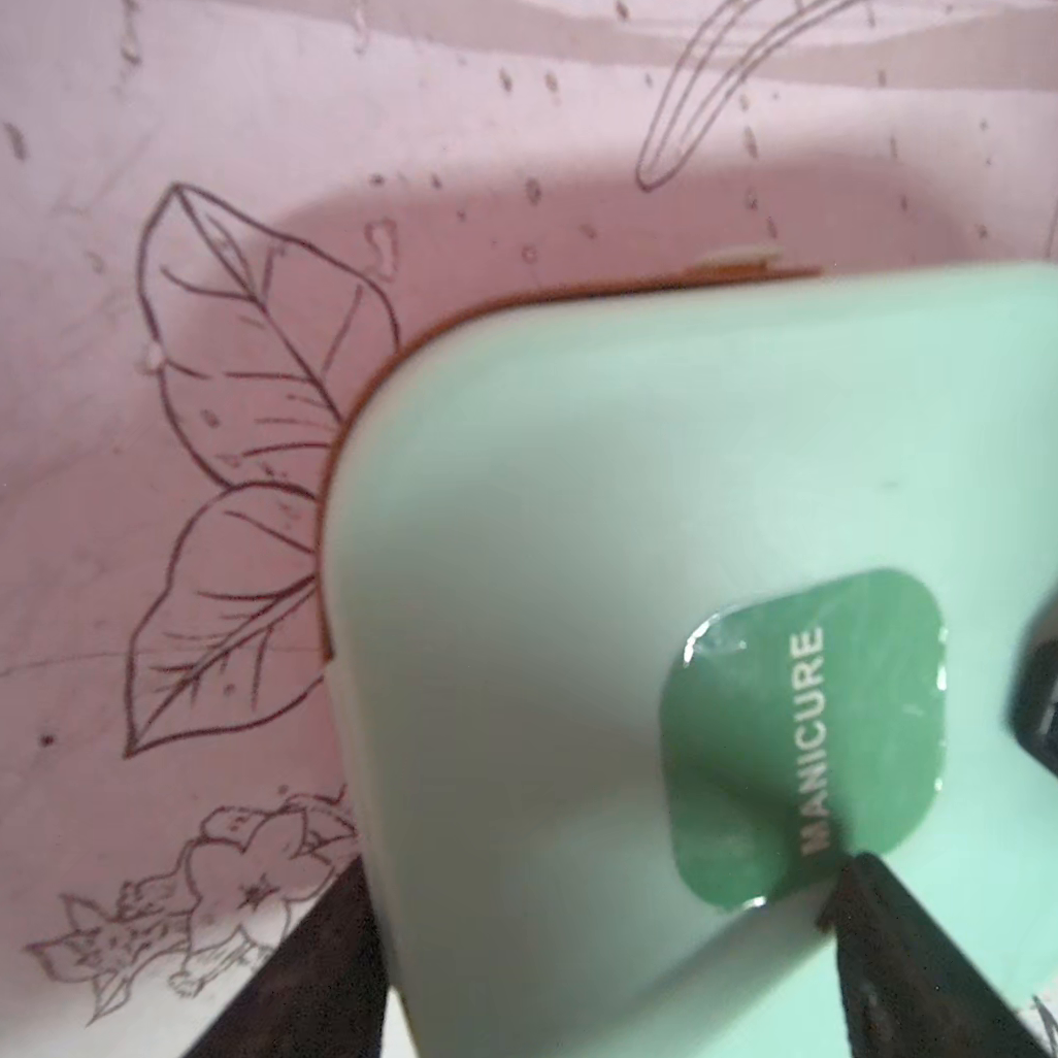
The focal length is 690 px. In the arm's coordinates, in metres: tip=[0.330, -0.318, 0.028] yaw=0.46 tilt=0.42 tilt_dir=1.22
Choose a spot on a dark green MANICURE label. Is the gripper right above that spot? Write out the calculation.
Dark green MANICURE label: at (799, 740)
Going straight down, the gripper lands at: (621, 894)
Offset right in the picture ≈ 0.019 m
Offset up in the picture ≈ 0.025 m
Picture right, in the arm's axes = (cos(yaw), sin(yaw)) = (cos(0.46), sin(0.46)) = (0.896, 0.444)
Picture up, in the arm's axes = (-sin(yaw), cos(yaw)) = (-0.444, 0.896)
Move = offset right × picture right + offset up × picture up = 0.019 × (0.896, 0.444) + 0.025 × (-0.444, 0.896) = (0.006, 0.031) m
New position = tip + move = (0.330, -0.318) + (0.006, 0.031) = (0.336, -0.287) m
Length of the move = √(0.006² + 0.031²) = 0.032 m
Lined up (within 0.02 m)? 0.032 ≥ 0.02, so no
